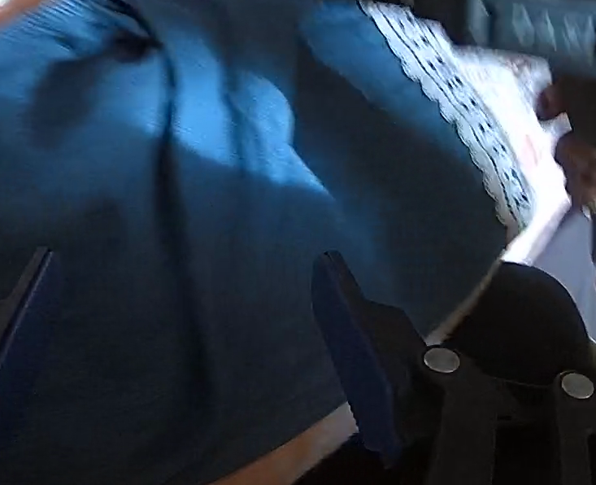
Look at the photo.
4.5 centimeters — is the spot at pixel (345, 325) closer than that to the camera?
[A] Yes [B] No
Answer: [B]
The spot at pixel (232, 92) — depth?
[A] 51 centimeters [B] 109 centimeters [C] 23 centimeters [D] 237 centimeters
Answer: [C]
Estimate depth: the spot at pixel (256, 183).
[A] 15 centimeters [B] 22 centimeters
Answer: [B]
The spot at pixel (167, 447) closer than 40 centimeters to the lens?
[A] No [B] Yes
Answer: [B]
